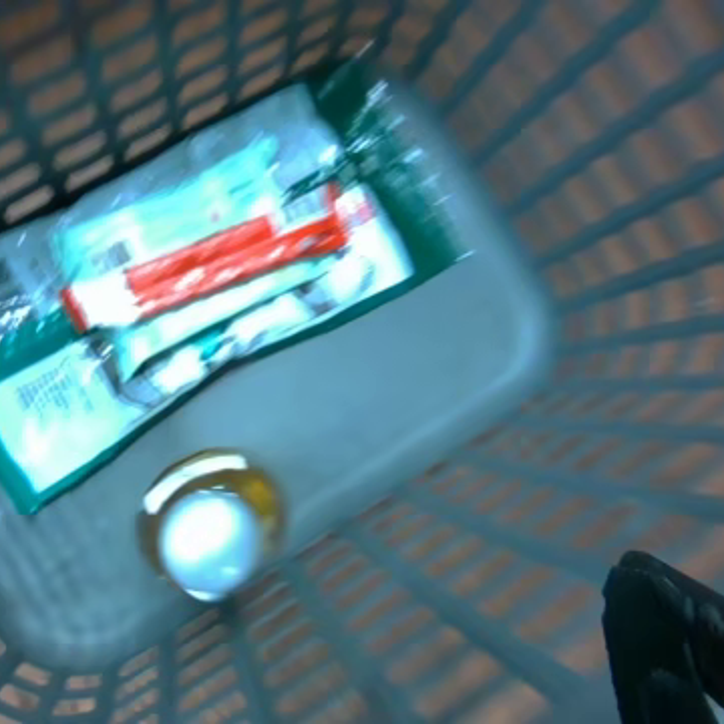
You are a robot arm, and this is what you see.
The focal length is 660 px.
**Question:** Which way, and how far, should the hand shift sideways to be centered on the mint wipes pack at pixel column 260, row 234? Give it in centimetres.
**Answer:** 0.4 centimeters left.

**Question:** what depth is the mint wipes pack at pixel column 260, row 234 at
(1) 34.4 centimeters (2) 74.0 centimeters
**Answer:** 1

